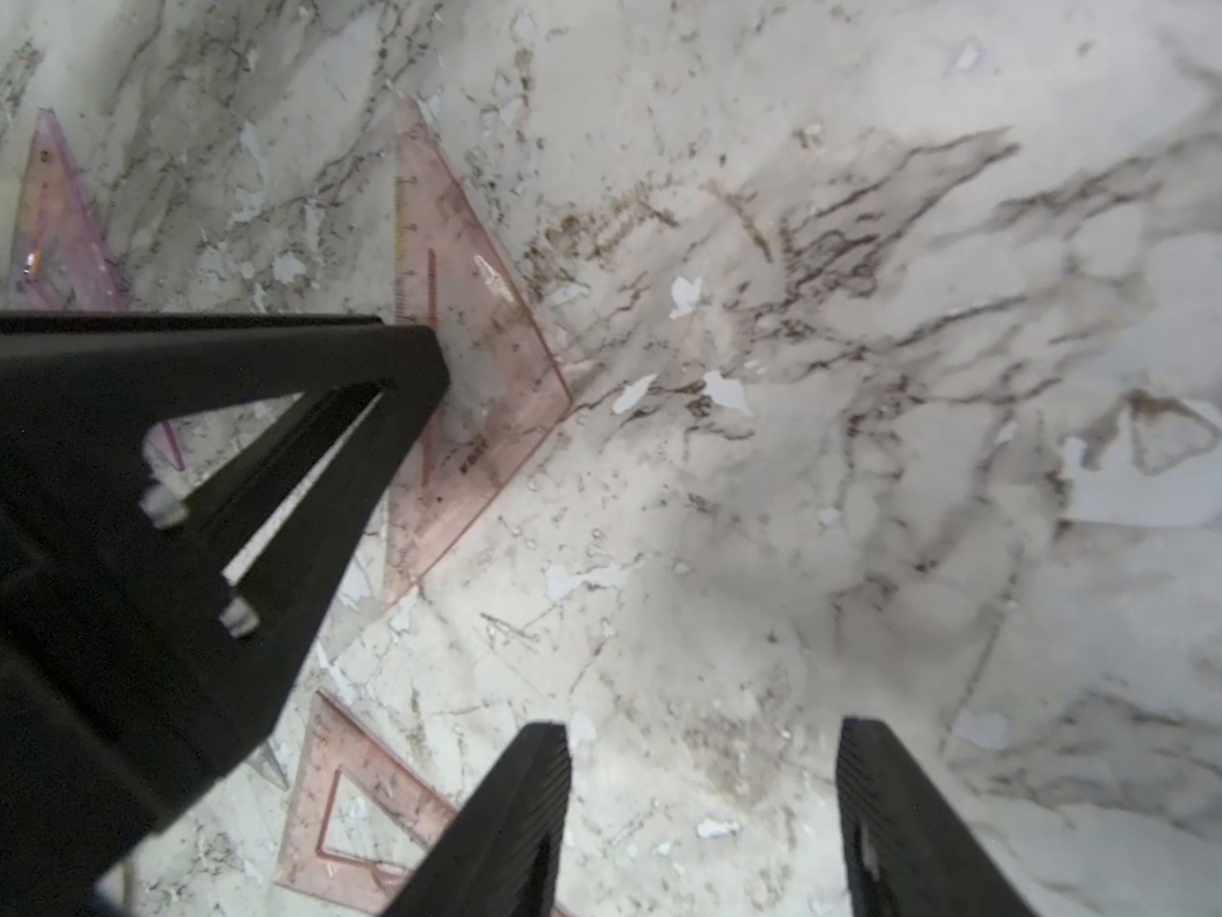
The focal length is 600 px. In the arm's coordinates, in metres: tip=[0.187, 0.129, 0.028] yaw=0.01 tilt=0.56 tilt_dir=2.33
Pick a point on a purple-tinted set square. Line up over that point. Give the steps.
Purple-tinted set square: at (58, 218)
Going straight down, the gripper lands at: (742, 688)
Offset right in the image ≈ -0.243 m
Offset up in the image ≈ 0.107 m
Image right, in the arm's axes = (cos(yaw), sin(yaw)) = (cos(0.01), sin(0.01)) = (1.000, 0.010)
Image up, in the arm's axes = (-sin(yaw), cos(yaw)) = (-0.010, 1.000)
Move = offset right · image right + offset up · image up = -0.243 · (1.000, 0.010) + 0.107 · (-0.010, 1.000) = (-0.244, 0.105) m
Target = tip + move = (0.187, 0.129) + (-0.244, 0.105) = (-0.057, 0.234) m
Distance to move = √((-0.244)² + 0.105²) = 0.266 m
Already lined up (within 0.02 m)? 0.266 ≥ 0.02, so no
